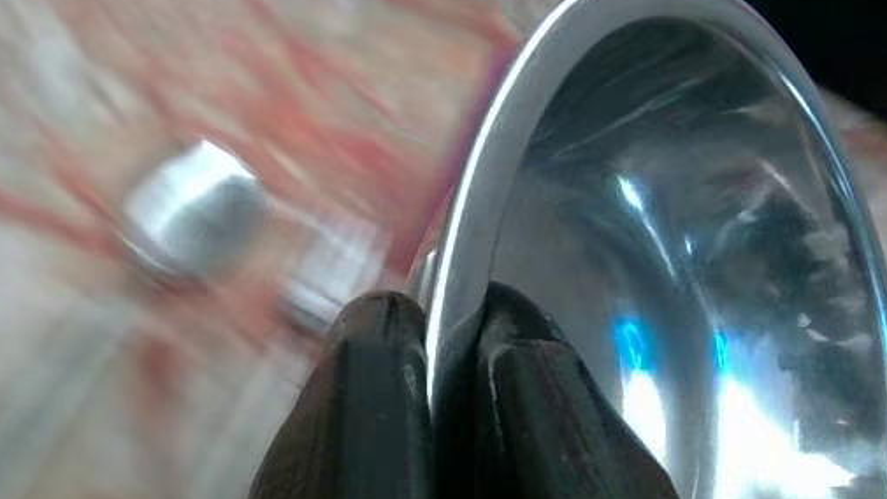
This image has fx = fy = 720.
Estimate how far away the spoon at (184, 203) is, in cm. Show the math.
Real span ≈ 3.9 cm
Endpoints: (157, 167), (231, 265)
Span in the image = sqrt((231 - 157)^2 + (265 - 167)^2) = 123 px
Distance = focal length * real span / span in the image = 720 * 3.9 / 123 = 22.8 cm
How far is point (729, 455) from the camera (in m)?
0.178
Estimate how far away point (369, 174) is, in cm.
30.8
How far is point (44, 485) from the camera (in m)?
0.165
